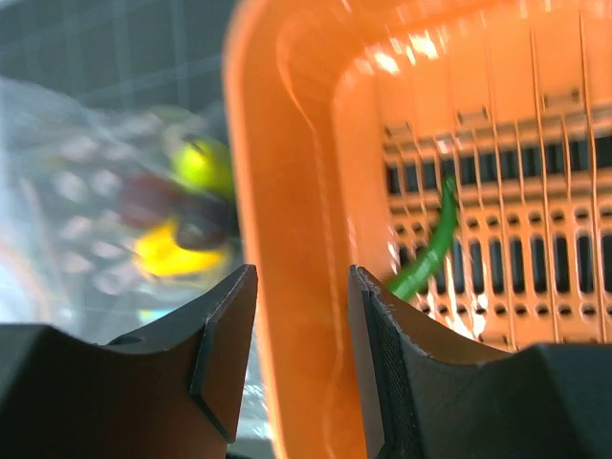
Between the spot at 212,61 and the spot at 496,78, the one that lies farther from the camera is the spot at 212,61.
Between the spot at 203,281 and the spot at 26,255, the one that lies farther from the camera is the spot at 26,255.
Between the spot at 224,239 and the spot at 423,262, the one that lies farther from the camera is the spot at 224,239.
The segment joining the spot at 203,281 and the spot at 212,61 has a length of 0.272 meters.
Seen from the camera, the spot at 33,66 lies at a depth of 0.594 meters.
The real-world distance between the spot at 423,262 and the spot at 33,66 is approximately 0.669 meters.
